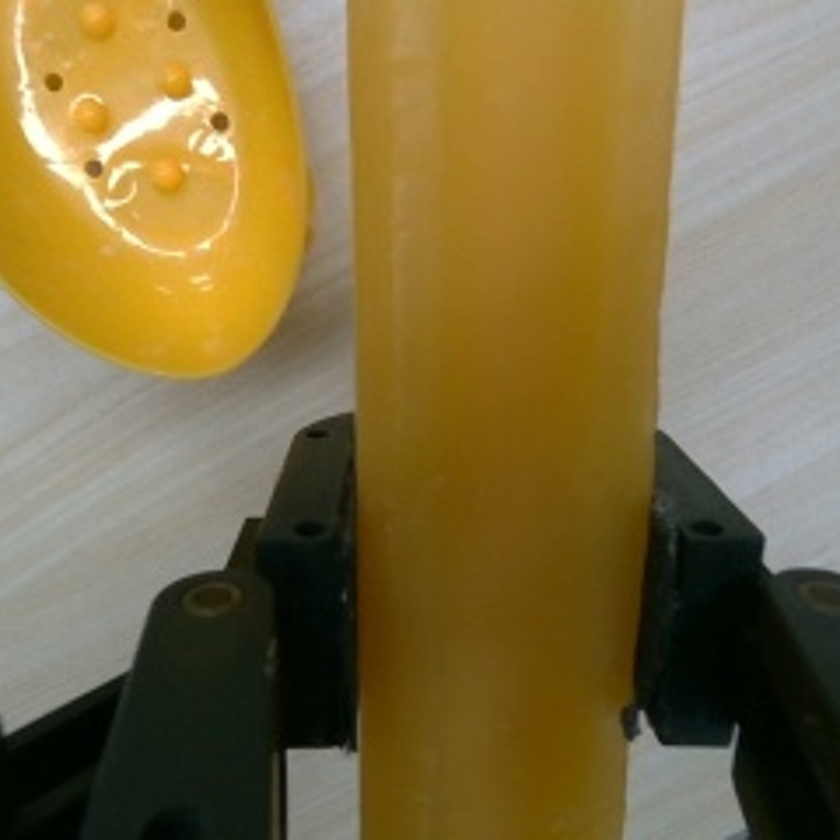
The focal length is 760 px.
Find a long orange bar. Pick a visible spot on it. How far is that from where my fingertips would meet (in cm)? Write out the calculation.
Where the fingertips would meet: at (482, 463), depth: about 11.2 cm
Long orange bar: at (512, 96), depth: about 6.7 cm
Ahead = object depth - fingertip depth = 6.7 - 11.2 = -4.5 cm
Right of the fingertips: about -0.2 cm
Down from the fingertips: about -3.5 cm
Distance = sqrt(ahead^2 + right^2 + down^2) = sqrt((-4.5)^2 + (-0.2)^2 + (-3.5)^2) = 5.7 cm
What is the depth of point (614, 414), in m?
0.076
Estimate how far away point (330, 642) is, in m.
0.077
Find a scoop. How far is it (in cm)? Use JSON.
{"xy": [96, 117], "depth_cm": 17.3}
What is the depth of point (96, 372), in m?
0.209
